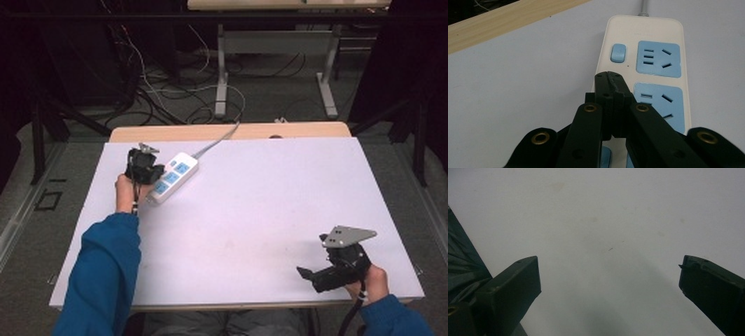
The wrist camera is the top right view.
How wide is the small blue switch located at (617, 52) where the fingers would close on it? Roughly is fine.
About 1 cm across.
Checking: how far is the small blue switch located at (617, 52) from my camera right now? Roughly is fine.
It's about 13 cm away.
